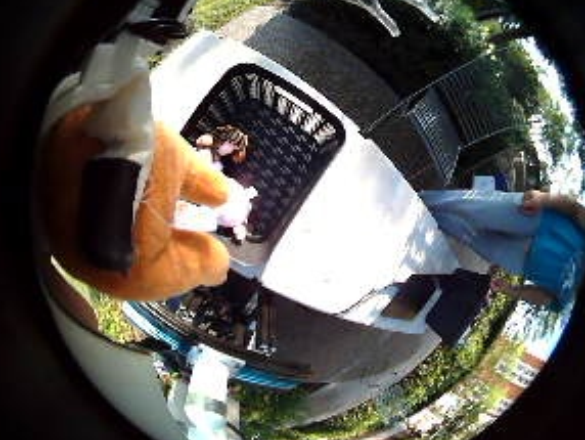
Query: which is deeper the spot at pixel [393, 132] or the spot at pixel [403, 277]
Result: spot at pixel [393, 132]
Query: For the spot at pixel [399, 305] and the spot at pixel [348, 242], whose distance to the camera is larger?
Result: spot at pixel [399, 305]
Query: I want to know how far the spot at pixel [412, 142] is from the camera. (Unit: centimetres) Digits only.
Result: 96.5
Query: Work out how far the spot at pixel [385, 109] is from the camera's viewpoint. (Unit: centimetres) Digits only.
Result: 86.2
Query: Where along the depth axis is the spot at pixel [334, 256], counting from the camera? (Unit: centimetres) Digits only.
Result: 49.2
